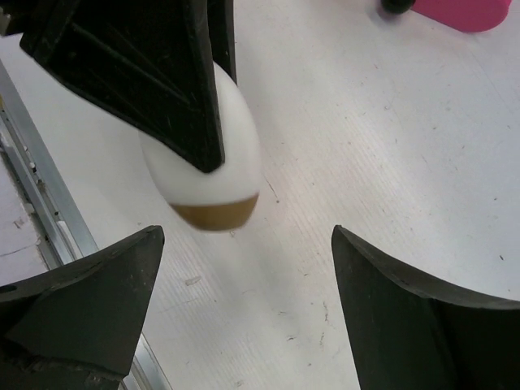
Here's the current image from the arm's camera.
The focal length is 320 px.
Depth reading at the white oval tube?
0.17 metres

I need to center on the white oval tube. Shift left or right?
left

